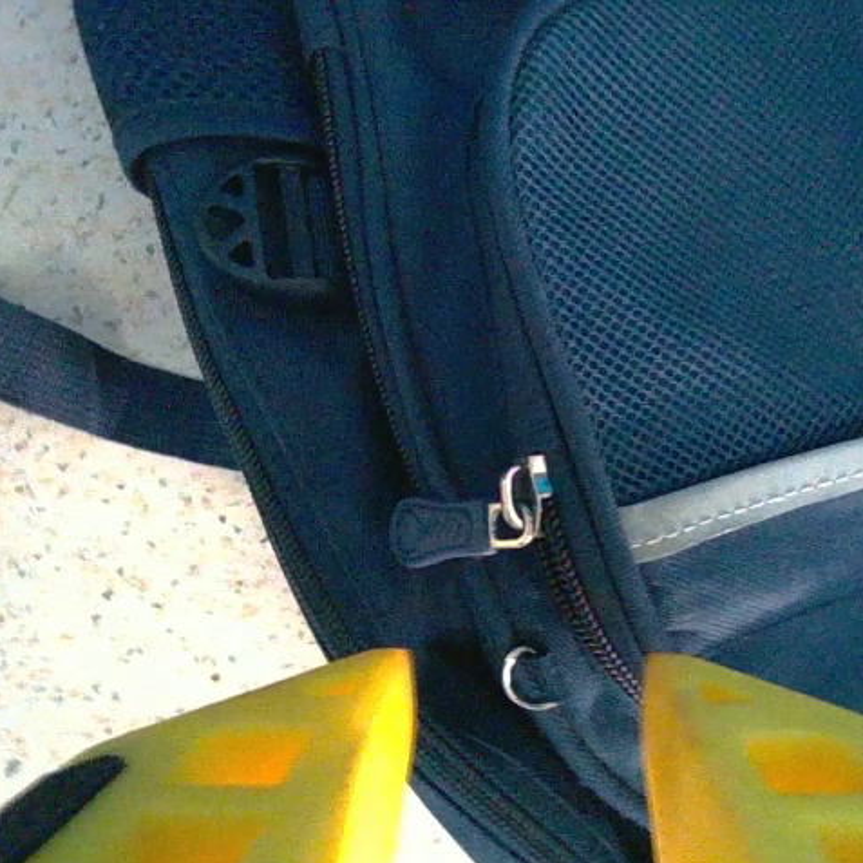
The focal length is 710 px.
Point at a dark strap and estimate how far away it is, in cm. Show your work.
Pixel: (0, 351)
Edges: (61, 421), (97, 343)
Apparent span = √((97 - 61)² + (421 - 343)²) = 86 px
True span ≈ 2.4 cm
Depth = focal length · true span / apparent span = 710 · 2.4 / 86 = 19.8 cm
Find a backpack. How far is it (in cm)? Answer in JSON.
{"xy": [628, 330], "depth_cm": 12.7}
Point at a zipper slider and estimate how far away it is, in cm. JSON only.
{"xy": [431, 532], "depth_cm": 12.7}
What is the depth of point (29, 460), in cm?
19.8
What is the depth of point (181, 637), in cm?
20.1
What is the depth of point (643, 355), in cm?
12.7
